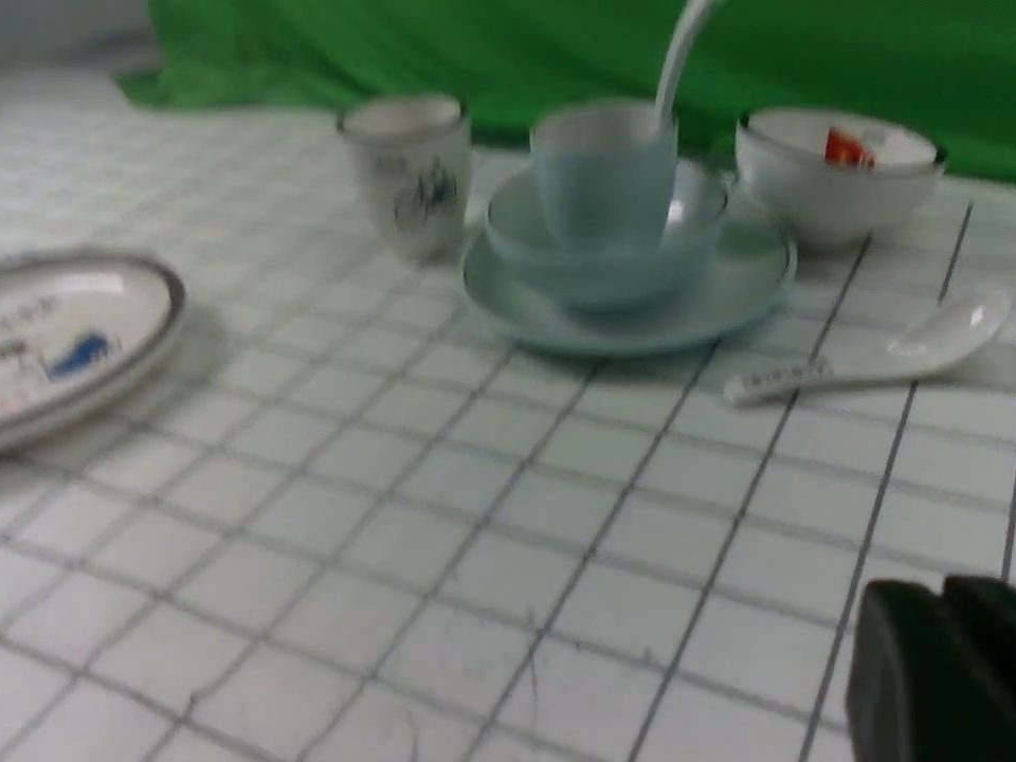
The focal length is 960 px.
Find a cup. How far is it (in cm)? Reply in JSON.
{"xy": [405, 130], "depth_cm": 58.3}
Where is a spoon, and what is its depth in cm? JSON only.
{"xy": [941, 340], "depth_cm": 44.6}
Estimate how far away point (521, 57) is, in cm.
71.7
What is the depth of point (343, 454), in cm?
43.5
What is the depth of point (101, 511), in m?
0.41
